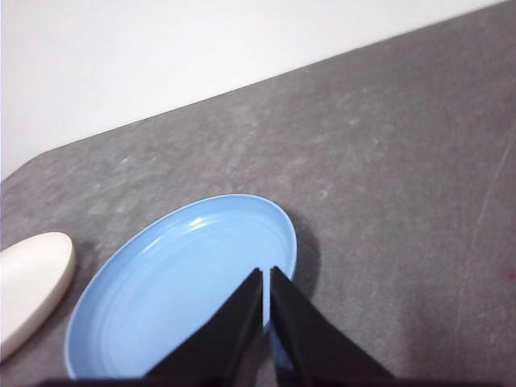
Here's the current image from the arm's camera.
the blue plate located at (169, 278) left or right of hand: left
